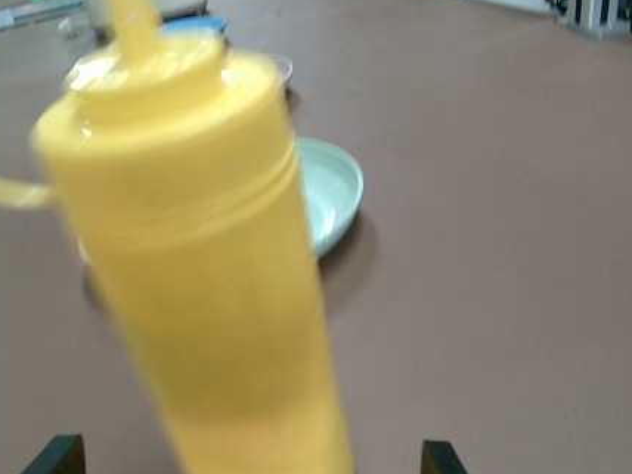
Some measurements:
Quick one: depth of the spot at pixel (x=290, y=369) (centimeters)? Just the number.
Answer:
16.4
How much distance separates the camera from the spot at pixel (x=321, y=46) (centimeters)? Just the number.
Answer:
80.8
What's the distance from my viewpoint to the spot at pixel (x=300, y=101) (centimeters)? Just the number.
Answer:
62.7
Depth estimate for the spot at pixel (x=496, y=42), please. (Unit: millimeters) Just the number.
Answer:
696
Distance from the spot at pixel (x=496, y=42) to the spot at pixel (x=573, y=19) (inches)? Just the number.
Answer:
3.6
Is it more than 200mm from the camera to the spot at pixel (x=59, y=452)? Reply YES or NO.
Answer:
NO
